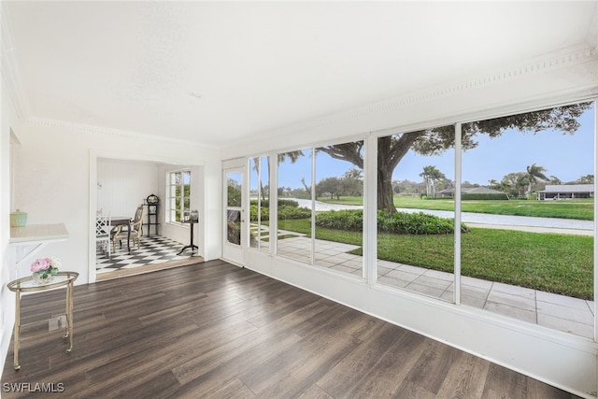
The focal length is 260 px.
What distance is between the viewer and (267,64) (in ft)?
7.00

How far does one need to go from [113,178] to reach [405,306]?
8282 millimetres

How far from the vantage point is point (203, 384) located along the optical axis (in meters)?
1.90

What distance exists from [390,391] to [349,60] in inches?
99.8

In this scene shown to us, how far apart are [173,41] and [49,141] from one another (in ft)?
11.0

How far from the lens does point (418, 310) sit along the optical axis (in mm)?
2684

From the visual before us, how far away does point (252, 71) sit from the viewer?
2244 mm

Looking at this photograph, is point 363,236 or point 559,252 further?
point 363,236

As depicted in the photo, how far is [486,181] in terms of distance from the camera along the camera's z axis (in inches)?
96.3

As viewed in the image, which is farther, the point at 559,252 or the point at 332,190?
the point at 332,190

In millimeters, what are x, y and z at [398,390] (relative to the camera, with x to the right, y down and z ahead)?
(731, 1400, 1883)

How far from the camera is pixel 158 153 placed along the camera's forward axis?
15.5ft

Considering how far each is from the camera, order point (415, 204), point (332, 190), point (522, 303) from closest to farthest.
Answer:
point (522, 303) < point (415, 204) < point (332, 190)

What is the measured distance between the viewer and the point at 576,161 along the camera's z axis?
2.03 meters

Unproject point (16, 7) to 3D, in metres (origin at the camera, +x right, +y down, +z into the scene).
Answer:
(-1.65, -1.12, 1.49)

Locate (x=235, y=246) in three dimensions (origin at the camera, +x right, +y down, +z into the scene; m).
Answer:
(-1.30, 0.96, 5.28)

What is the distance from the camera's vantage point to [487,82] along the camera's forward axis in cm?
228

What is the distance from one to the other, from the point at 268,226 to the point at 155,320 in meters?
2.17

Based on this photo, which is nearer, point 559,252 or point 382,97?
point 559,252

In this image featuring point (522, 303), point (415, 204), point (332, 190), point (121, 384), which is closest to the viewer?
point (121, 384)

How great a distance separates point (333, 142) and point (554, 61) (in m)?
2.21

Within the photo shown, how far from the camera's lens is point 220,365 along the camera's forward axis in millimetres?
2115

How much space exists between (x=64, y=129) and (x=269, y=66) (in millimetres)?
3654
